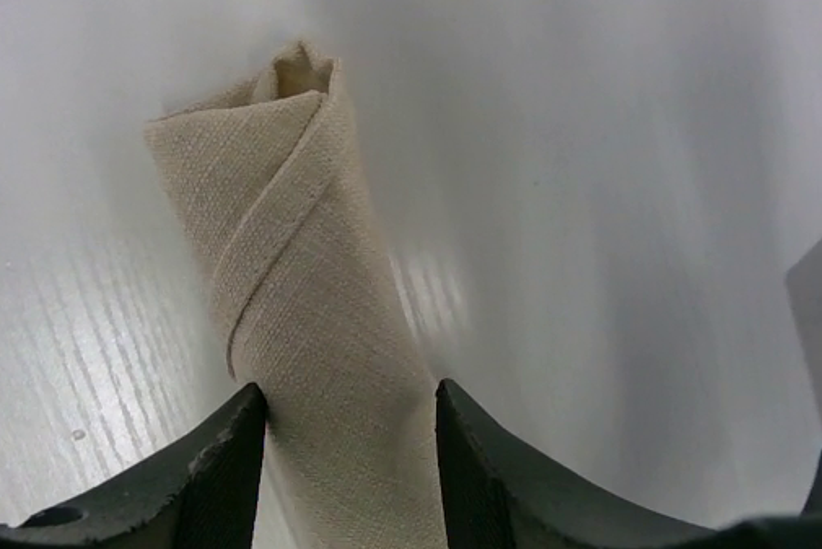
Query: Forward distance along the gripper's axis, fingertips to the roll @ (295,223)?
Result: Approximately 2.5 cm.
Query: Gripper aimed at the roll @ (295,223), within 2 cm? (Y/N)
Result: N
